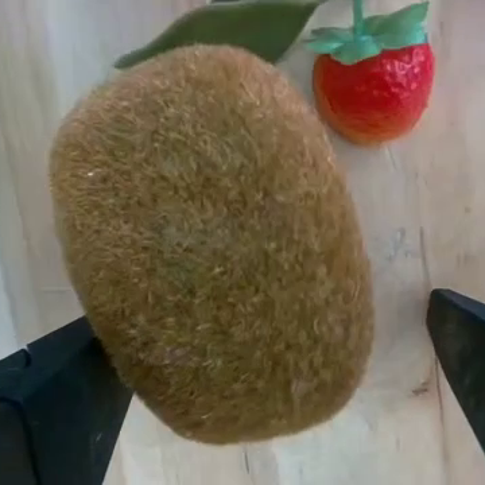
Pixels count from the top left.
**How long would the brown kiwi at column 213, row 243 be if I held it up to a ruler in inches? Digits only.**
2.6

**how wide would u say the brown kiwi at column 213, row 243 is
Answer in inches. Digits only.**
1.9

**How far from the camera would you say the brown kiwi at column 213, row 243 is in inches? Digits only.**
2.7

